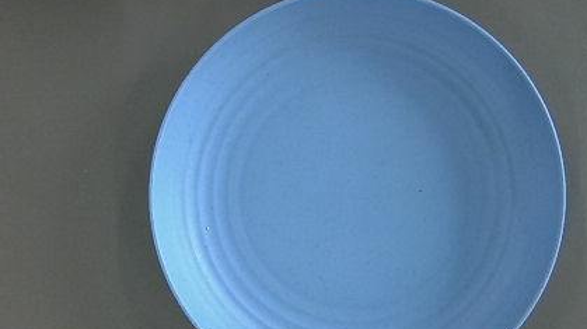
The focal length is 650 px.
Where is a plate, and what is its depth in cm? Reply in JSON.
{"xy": [357, 170], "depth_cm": 37.7}
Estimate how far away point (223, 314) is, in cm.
36.0
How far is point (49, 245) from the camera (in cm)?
37.2
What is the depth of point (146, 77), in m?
0.38
